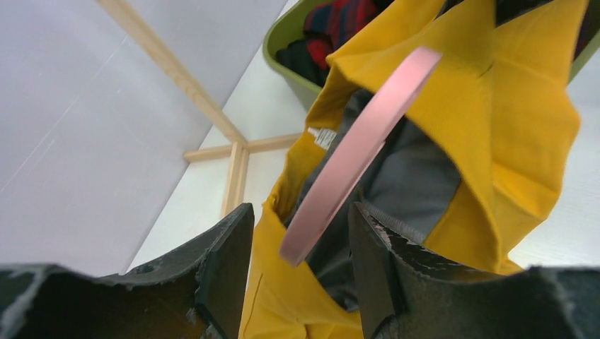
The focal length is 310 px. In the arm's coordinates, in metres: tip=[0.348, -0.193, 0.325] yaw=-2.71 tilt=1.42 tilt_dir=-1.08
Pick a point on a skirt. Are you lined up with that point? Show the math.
Skirt: pixel (509, 106)
Where the gripper would land if lowered straight down: (337, 244)
Error right in the picture ≈ 0.137 m
Error up in the picture ≈ 0.103 m
Picture right, in the arm's axes = (cos(yaw), sin(yaw)) = (cos(-2.71), sin(-2.71)) = (-0.908, -0.418)
Picture up, in the arm's axes = (-sin(yaw), cos(yaw)) = (0.418, -0.908)
Move = error right * picture right + error up * picture up = 0.137 * (-0.908, -0.418) + 0.103 * (0.418, -0.908) = (-0.081, -0.151) m
Target = tip + move = (0.348, -0.193) + (-0.081, -0.151) = (0.267, -0.344) m
Distance to move = sqrt((-0.081)^2 + (-0.151)^2) = 0.171 m
Lined up (within 0.02 m)? 0.171 >= 0.02, so no
